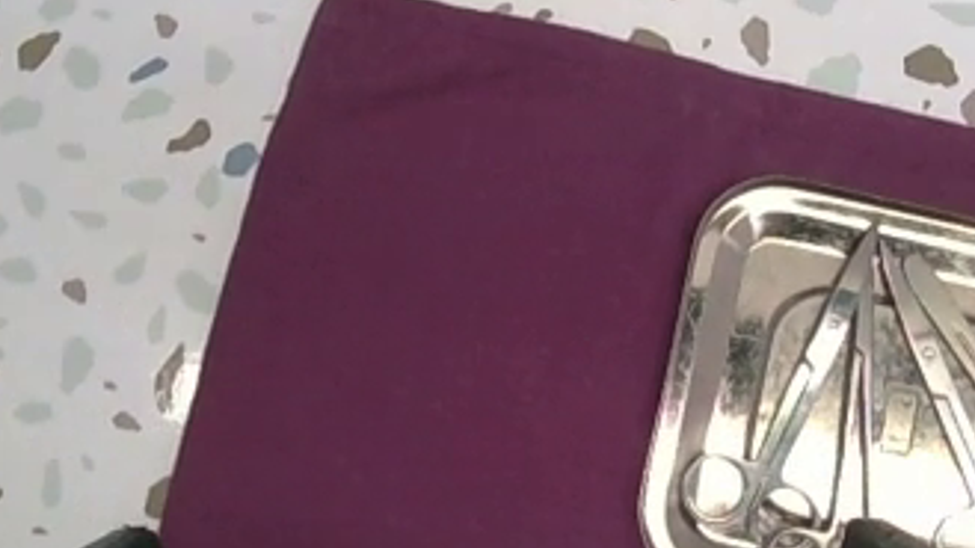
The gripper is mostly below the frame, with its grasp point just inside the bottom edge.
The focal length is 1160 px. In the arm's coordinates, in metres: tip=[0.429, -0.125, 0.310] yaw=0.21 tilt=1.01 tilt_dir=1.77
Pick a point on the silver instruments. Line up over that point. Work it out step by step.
Silver instruments: pixel (932, 362)
Where the gripper would land: (527, 542)
Gap right in the image ≈ 0.157 m
Gap up in the image ≈ 0.068 m
Image right, in the arm's axes = (cos(yaw), sin(yaw)) = (cos(0.21), sin(0.21)) = (0.978, 0.208)
Image up, in the arm's axes = (-sin(yaw), cos(yaw)) = (-0.208, 0.978)
Move = gap right × image right + gap up × image up = 0.157 × (0.978, 0.208) + 0.068 × (-0.208, 0.978) = (0.139, 0.099) m
New position = tip + move = (0.429, -0.125) + (0.139, 0.099) = (0.568, -0.026) m
Distance to move = √(0.139² + 0.099²) = 0.171 m
Lined up before the move (within 0.02 m)? 0.171 ≥ 0.02, so no
